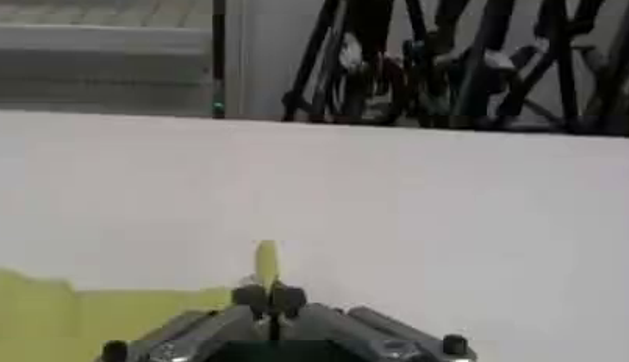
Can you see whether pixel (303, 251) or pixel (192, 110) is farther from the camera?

pixel (192, 110)

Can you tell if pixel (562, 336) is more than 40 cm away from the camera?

no

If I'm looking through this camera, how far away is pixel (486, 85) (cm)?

102.2

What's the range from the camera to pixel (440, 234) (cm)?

27.8

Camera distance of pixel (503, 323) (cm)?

22.6

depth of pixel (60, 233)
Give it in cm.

24.5

